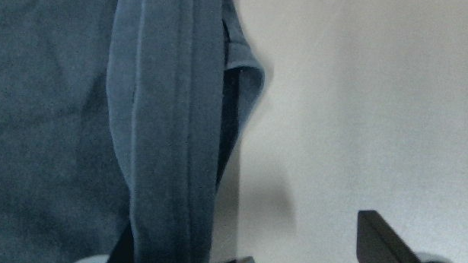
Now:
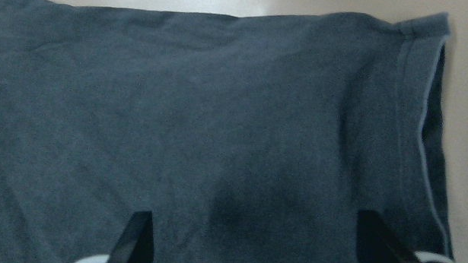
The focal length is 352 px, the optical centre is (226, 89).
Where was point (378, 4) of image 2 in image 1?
out of view
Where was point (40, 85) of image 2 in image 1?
out of view
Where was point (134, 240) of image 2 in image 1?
on the gripper
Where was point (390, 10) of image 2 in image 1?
out of view
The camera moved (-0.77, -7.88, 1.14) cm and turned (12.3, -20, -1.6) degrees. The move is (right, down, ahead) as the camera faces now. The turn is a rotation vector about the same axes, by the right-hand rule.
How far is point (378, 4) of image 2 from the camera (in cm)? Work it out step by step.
Same point in image 1: out of view, so can't triangulate
Depth by eye ≈ 23.0 cm
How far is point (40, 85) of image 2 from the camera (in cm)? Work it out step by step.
Same point in image 1: out of view, so can't triangulate
Depth by eye ≈ 24.0 cm
